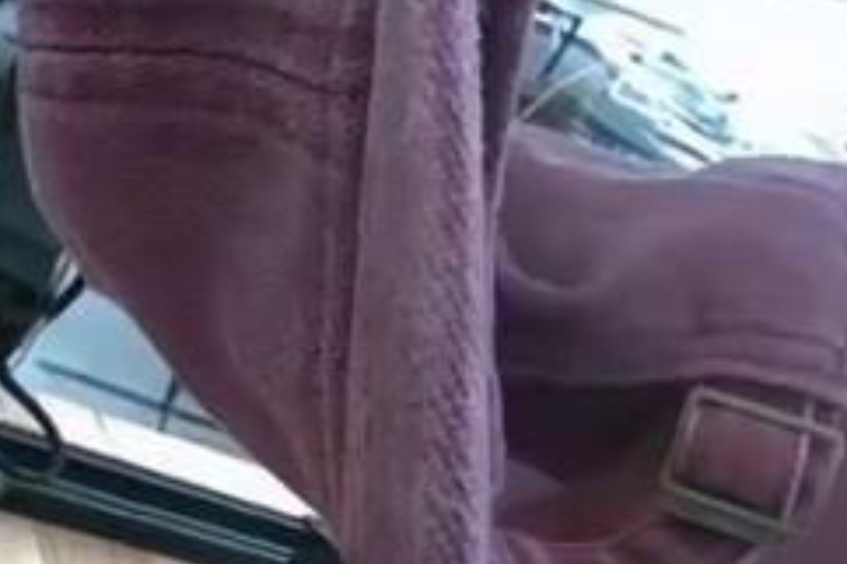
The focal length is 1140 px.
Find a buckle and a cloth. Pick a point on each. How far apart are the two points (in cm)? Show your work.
Buckle: pixel (757, 527), depth ≈ 16.3 cm
Cloth: pixel (243, 113), depth ≈ 10.6 cm
Gap in the image plane ≈ 8.6 cm
Depth gap = 16.3 - 10.6 = 5.7 cm
Total distance = √(gap in the image plane² + depth gap²) = √(8.6² + 5.7²) = 10.3 cm
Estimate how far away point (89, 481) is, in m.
0.713
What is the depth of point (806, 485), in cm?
16.3
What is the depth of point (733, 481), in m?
0.164
